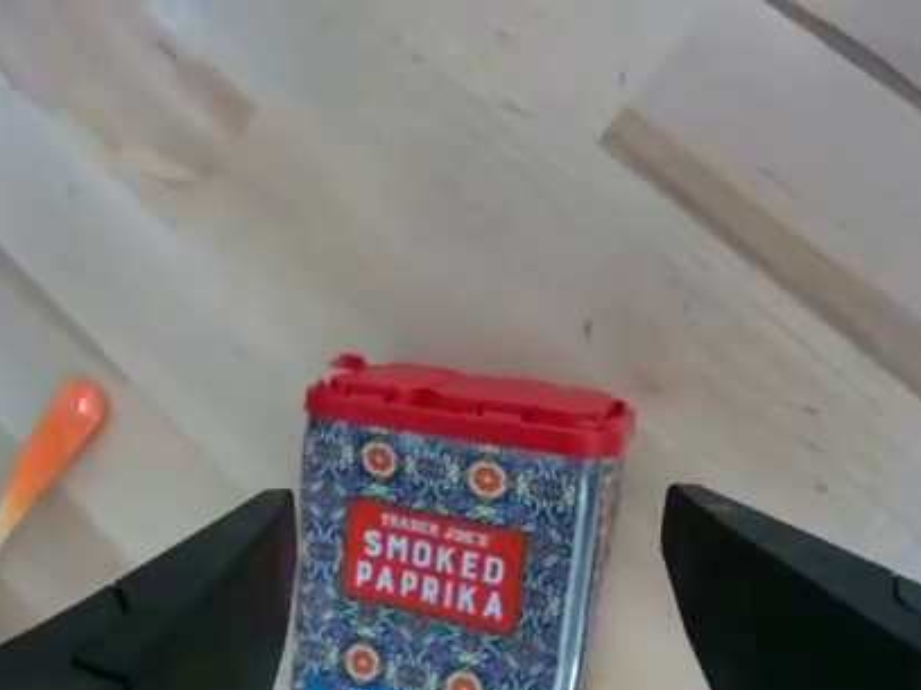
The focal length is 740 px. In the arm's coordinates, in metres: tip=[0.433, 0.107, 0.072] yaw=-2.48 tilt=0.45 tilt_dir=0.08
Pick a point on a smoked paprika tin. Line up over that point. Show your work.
Smoked paprika tin: pixel (451, 587)
Spot straight below the gripper: (544, 484)
Offset right in the picture: about -0.019 m
Offset up in the picture: about -0.022 m
Picture right, in the arm's axes = (cos(yaw), sin(yaw)) = (cos(-2.48), sin(-2.48)) = (-0.789, -0.614)
Picture up, in the arm's axes = (-sin(yaw), cos(yaw)) = (0.614, -0.789)
Move = offset right * picture right + offset up * picture up = -0.019 * (-0.789, -0.614) + (-0.022) * (0.614, -0.789) = (0.001, 0.029) m
Target = tip + move = (0.433, 0.107) + (0.001, 0.029) = (0.434, 0.136) m
Distance to move = sqrt(0.001^2 + 0.029^2) = 0.029 m
Lined up already (within 0.02 m)? 0.029 >= 0.02, so no
